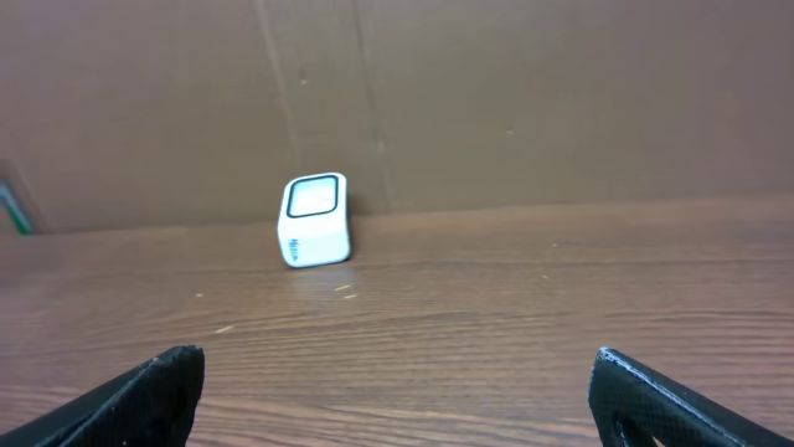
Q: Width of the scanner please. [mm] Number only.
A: 94
